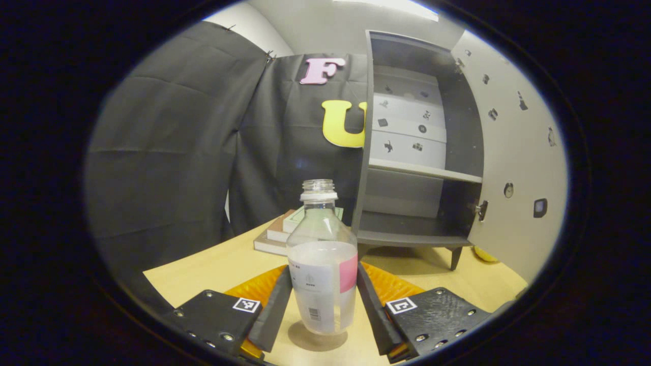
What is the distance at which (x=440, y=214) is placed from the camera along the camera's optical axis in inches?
22.41

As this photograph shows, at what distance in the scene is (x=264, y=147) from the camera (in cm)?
93.7

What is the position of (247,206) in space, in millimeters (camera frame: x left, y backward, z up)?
(517, -1016, -168)

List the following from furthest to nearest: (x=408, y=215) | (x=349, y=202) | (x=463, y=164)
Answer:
(x=349, y=202) > (x=408, y=215) > (x=463, y=164)

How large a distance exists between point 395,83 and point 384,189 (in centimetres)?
62.0

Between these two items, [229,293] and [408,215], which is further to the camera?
[408,215]

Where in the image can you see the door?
(513, 152)

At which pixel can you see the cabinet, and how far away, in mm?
(417, 168), 359 mm

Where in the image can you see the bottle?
(322,264)

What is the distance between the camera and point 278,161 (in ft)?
3.12

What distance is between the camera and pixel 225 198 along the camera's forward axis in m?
0.91

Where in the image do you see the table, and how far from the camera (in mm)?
(213, 264), 341 mm

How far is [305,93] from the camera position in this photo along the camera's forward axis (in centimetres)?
90.8

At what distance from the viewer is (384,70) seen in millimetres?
617

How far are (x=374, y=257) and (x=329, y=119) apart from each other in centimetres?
82.3

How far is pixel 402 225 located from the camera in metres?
0.50

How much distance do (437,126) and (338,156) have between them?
55.0cm

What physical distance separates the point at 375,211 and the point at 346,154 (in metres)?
0.38

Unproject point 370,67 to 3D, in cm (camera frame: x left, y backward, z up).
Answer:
(-13.8, -34.5, 39.6)

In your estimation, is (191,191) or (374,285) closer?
(374,285)

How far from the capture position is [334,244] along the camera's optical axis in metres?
0.11
